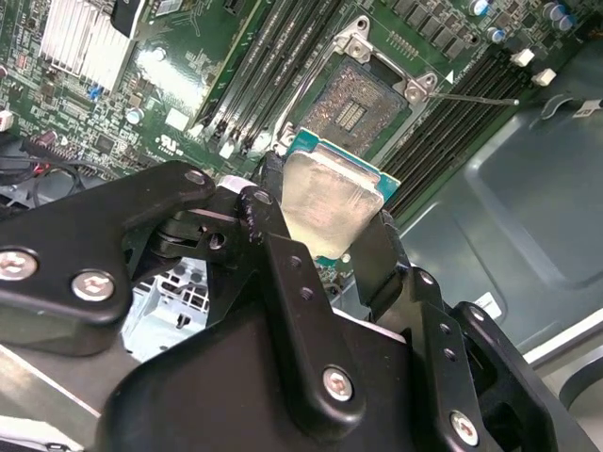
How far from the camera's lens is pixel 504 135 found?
0.253 meters

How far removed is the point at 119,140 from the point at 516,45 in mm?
257

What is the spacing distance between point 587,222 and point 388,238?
0.110m

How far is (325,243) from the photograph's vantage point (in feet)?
0.520

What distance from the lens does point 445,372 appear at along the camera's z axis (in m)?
0.078

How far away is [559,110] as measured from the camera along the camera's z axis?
0.224 meters

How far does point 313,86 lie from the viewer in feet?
0.779

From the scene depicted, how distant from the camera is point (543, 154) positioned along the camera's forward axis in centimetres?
21.8

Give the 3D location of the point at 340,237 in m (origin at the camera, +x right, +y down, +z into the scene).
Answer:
(0.017, 0.006, 0.157)

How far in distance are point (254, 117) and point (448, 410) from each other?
0.712ft

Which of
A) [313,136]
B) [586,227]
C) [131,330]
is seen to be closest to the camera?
[313,136]

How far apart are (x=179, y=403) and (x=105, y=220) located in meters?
0.040

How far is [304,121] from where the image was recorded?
249 mm

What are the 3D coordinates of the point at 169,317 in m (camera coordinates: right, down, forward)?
(-0.086, 0.062, 0.245)

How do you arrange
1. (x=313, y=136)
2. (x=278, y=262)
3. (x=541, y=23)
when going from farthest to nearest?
1. (x=541, y=23)
2. (x=313, y=136)
3. (x=278, y=262)

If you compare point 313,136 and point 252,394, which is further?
point 313,136

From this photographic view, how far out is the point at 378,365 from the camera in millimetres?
81

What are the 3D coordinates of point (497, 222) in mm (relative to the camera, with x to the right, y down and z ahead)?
(117, -1, 220)

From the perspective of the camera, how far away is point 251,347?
0.225 ft

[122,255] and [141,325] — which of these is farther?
[141,325]

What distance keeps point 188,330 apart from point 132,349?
0.050 metres

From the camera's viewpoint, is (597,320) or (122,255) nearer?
(122,255)

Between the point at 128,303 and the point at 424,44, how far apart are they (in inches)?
8.95
